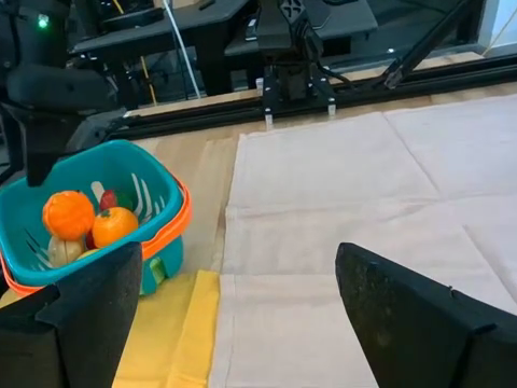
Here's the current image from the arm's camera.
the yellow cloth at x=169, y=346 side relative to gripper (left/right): left
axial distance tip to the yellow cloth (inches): 5.3
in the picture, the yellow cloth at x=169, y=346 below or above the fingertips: below
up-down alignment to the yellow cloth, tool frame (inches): 6.4 down
